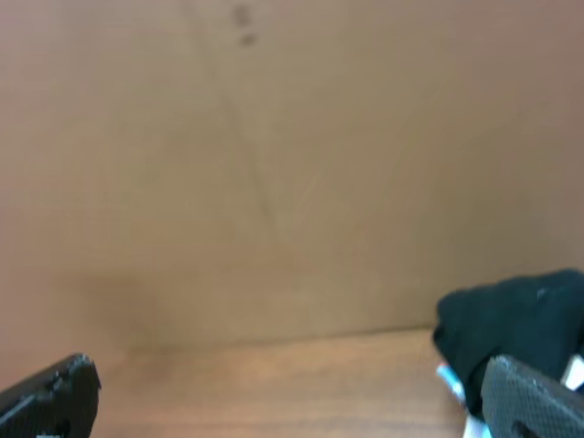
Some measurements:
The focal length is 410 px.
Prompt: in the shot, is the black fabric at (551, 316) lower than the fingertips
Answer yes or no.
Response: No

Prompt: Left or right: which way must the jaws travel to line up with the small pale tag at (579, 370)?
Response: right

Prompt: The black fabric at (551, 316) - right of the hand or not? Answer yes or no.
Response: Yes

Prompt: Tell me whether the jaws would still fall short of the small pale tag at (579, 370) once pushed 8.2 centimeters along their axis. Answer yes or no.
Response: Yes

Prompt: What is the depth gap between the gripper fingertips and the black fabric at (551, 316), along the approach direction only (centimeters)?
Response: 25

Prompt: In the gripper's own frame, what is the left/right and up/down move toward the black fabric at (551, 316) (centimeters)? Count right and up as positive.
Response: [25, -17]

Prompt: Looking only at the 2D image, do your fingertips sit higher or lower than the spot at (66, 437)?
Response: Higher

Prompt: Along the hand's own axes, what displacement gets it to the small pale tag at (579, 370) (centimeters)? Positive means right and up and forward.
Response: [25, -19, 20]

